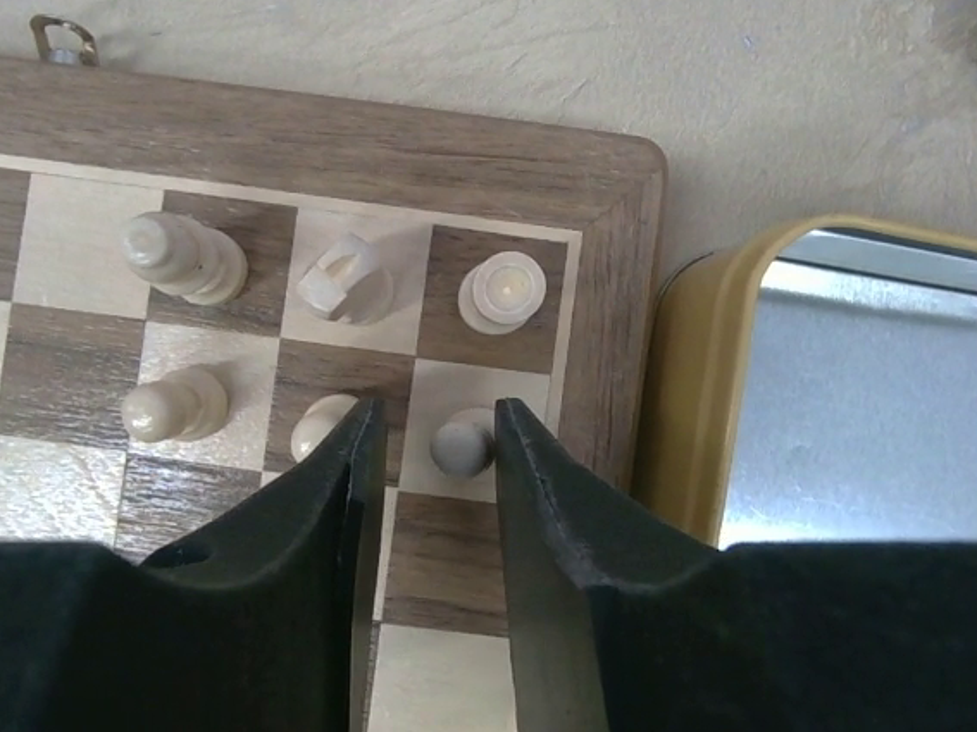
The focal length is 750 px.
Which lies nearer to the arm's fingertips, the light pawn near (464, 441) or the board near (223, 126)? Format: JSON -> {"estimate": "light pawn"}
